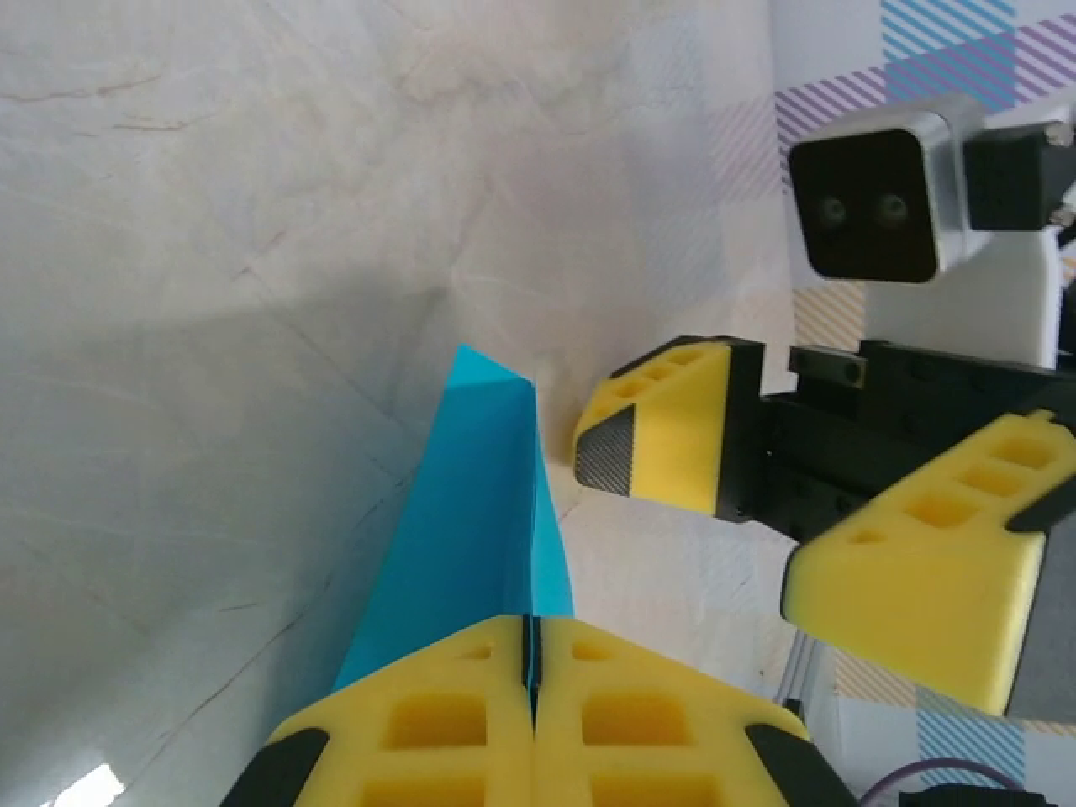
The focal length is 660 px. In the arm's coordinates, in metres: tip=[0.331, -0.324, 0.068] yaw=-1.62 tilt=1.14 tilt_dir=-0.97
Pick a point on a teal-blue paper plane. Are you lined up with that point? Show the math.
Teal-blue paper plane: at (463, 505)
Going straight down, the gripper lands at: (378, 634)
Gap right in the image ≈ 0.010 m
Gap up in the image ≈ 0.022 m
Image right, in the arm's axes = (cos(yaw), sin(yaw)) = (cos(-1.62), sin(-1.62)) = (-0.049, -0.999)
Image up, in the arm's axes = (-sin(yaw), cos(yaw)) = (0.999, -0.049)
Move = gap right × image right + gap up × image up = 0.010 × (-0.049, -0.999) + 0.022 × (0.999, -0.049) = (0.021, -0.011) m
Goal = tip + move = (0.331, -0.324) + (0.021, -0.011) = (0.352, -0.335) m
Distance to move = √(0.021² + (-0.011)²) = 0.024 m
Lined up (within 0.02 m)? 0.024 ≥ 0.02, so no
